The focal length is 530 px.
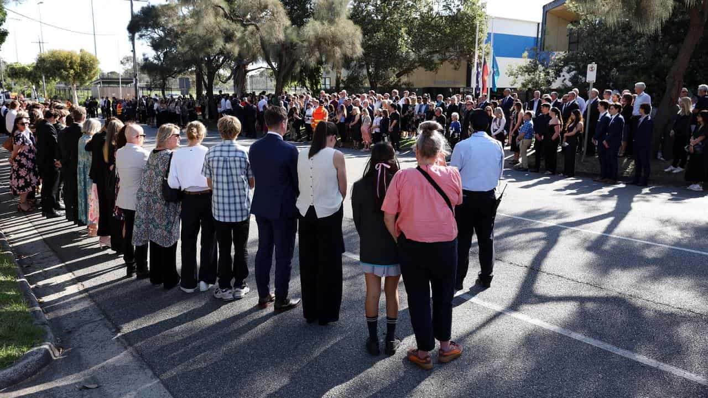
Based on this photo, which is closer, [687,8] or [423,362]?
[423,362]

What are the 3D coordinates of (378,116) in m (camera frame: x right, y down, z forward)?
(0.85, -2.84, 18.17)

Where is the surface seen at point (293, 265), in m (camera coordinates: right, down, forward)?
(-0.74, 0.82, 6.50)

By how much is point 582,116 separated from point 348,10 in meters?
22.4

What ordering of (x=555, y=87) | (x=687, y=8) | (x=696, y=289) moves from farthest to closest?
(x=555, y=87) → (x=687, y=8) → (x=696, y=289)

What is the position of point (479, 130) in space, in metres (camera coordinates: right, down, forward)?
(1.31, -0.72, 5.47)

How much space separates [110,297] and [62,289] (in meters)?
0.74

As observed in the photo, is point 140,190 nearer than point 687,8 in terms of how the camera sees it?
Yes

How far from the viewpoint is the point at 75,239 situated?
26.0 ft

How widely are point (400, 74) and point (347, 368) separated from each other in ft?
137

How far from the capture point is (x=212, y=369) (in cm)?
405

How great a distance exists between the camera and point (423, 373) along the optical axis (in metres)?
3.98

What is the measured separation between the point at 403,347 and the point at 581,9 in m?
16.3

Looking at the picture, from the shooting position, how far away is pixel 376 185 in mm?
4027

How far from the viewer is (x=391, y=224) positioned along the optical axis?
3.92 meters

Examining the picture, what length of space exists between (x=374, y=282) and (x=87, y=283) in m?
3.74

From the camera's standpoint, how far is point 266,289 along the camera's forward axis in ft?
17.0

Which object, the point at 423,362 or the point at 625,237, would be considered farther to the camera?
the point at 625,237

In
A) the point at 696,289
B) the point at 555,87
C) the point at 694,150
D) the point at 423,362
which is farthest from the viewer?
the point at 555,87

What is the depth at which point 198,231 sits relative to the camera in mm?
5605

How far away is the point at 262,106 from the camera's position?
24625 millimetres

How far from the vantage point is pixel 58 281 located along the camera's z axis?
6.12 metres

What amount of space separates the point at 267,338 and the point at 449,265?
5.76ft
